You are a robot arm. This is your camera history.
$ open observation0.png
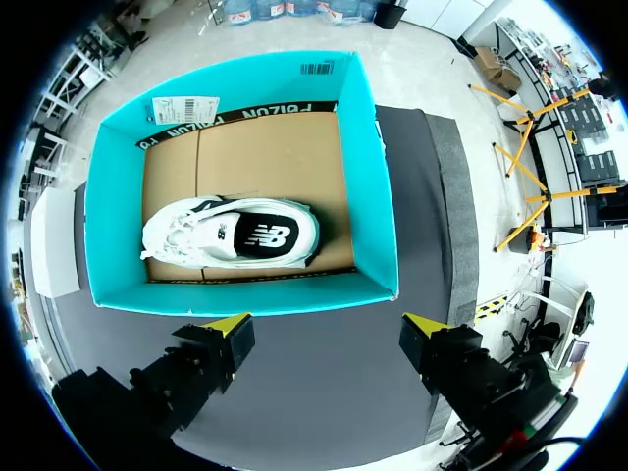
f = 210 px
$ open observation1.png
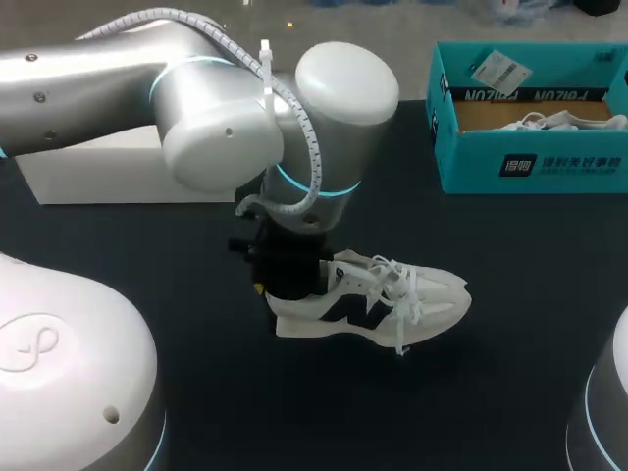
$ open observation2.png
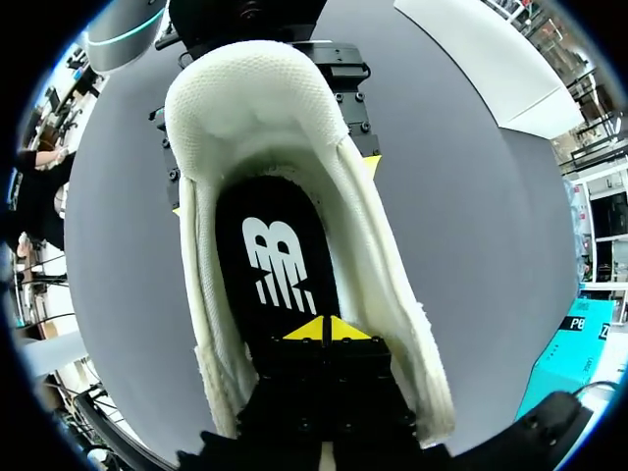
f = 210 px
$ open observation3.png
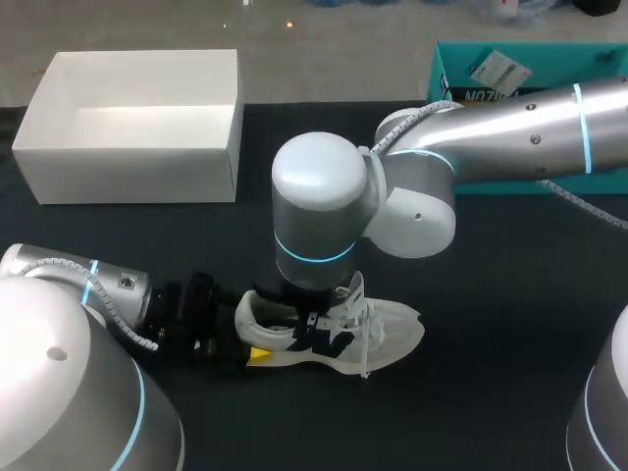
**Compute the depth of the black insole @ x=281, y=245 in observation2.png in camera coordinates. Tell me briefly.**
Depth: 10.2 centimetres.

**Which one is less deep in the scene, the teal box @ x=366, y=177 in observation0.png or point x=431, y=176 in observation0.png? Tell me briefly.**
It looks like the teal box @ x=366, y=177 in observation0.png is nearer.

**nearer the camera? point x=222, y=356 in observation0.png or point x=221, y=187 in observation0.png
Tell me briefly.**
That's point x=222, y=356 in observation0.png.

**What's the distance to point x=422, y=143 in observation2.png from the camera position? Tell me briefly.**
16.3 centimetres.

